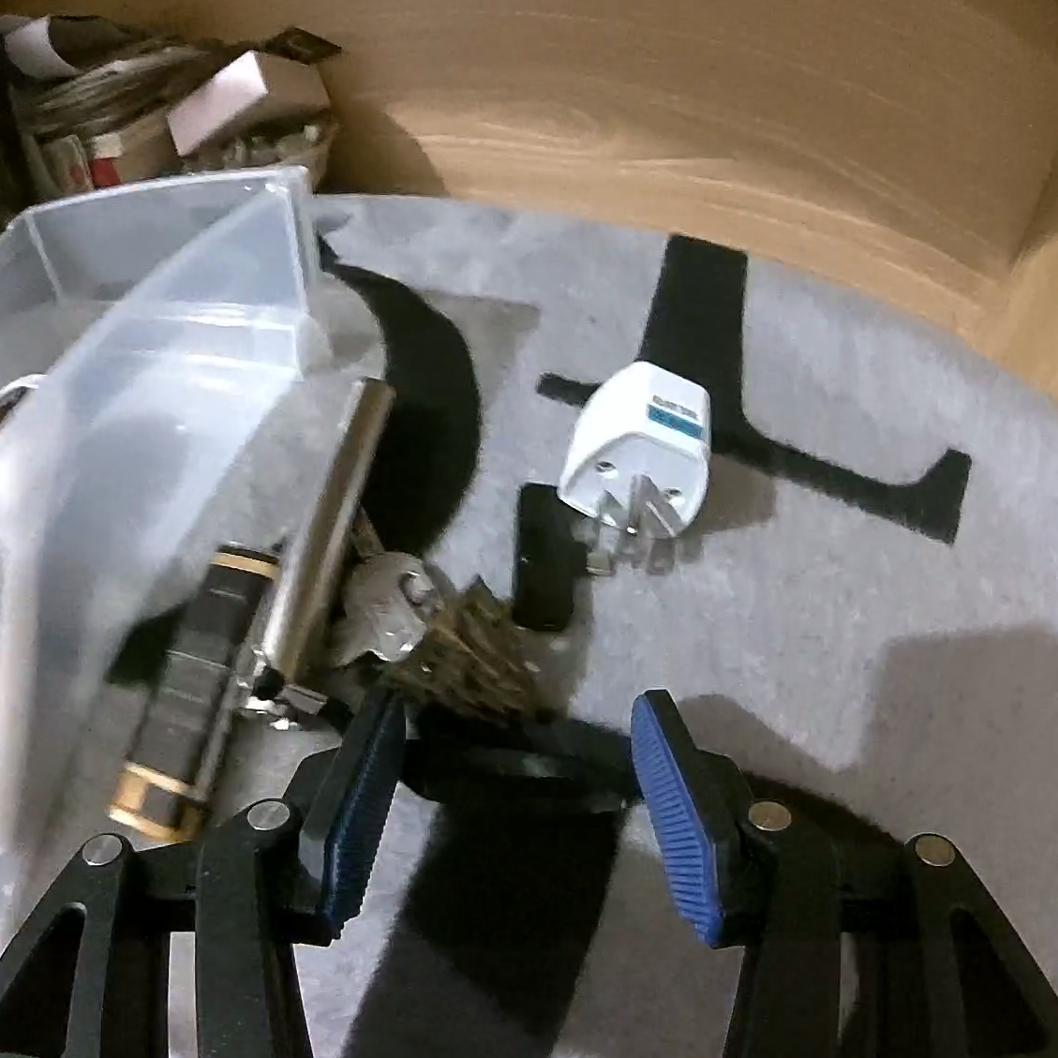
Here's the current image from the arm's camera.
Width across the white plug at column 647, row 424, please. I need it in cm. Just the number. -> 3.6
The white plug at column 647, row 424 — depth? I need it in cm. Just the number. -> 13.4
